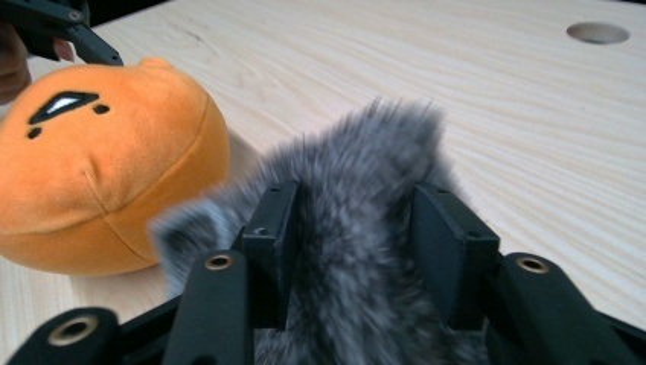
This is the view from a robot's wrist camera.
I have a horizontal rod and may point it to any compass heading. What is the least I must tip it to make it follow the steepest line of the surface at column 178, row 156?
82°
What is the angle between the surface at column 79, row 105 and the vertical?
72°
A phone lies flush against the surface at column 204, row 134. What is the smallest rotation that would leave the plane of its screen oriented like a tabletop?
75°
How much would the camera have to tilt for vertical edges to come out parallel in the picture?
46°
